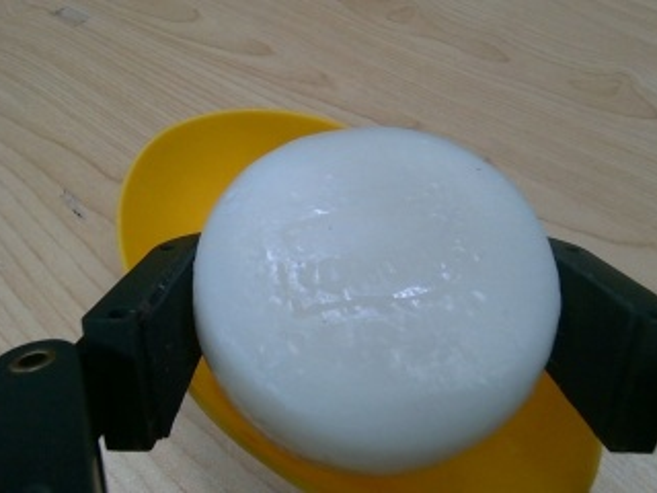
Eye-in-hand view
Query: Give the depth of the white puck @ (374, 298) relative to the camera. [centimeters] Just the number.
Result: 7.2
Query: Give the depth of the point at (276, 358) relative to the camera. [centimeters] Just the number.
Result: 6.9
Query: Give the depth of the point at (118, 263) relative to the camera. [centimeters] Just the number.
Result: 16.9
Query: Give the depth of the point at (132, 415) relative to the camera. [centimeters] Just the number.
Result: 6.8
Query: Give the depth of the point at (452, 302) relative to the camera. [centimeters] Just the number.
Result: 7.2
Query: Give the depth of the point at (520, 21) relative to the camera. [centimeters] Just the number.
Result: 21.9
